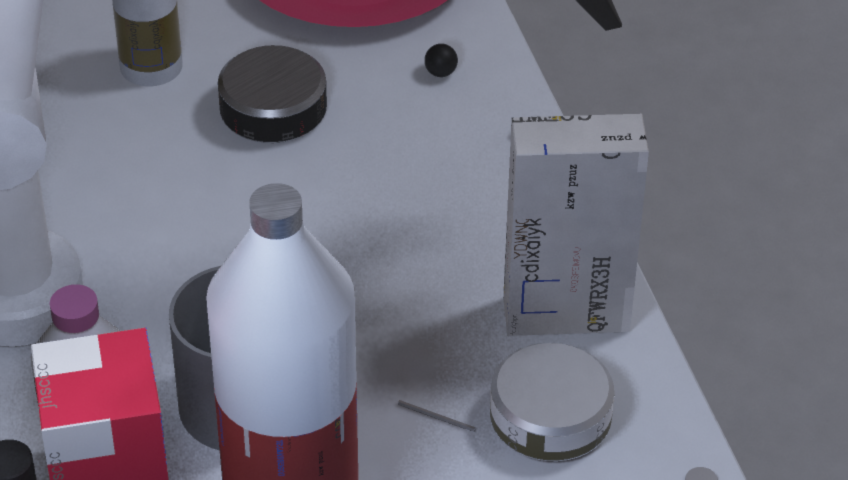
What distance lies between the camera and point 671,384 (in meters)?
1.635

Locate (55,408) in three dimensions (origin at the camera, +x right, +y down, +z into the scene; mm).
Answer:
(-216, 99, 1356)

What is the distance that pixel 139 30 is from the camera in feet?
5.948

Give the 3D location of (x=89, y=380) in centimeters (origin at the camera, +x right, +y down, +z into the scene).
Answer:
(-19.8, 8.3, 137.1)

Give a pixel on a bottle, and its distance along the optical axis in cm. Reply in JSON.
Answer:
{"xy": [283, 350], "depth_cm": 134.3}

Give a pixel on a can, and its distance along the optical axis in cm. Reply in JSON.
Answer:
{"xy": [551, 401], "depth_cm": 157.7}

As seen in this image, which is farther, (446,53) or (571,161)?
(446,53)

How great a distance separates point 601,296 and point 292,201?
386 millimetres

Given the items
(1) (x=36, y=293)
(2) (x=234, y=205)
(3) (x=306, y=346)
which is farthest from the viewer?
(2) (x=234, y=205)

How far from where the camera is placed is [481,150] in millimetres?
1805

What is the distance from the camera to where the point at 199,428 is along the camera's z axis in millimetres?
1583

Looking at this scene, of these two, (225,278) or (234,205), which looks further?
(234,205)

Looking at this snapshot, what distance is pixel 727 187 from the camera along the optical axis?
3.081 meters

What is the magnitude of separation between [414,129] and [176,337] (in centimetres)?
35.9

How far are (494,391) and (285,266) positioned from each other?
30.1cm

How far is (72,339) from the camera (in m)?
1.394

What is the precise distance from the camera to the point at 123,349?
1.389m

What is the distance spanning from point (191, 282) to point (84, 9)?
43.3 centimetres

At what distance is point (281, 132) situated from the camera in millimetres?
1796
